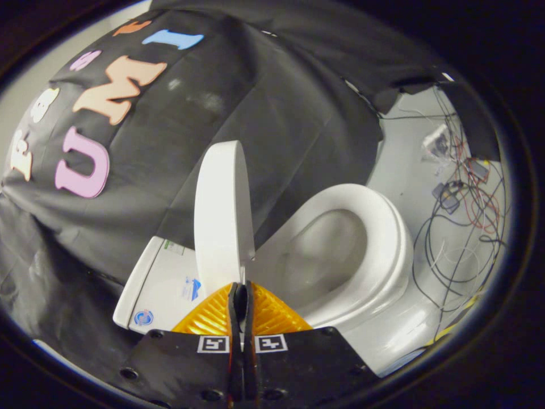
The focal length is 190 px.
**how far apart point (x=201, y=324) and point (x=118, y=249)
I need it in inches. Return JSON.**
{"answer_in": 31.1}

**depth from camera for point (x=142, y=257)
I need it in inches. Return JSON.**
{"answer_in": 14.6}

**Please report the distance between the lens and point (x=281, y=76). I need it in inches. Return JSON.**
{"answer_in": 24.9}

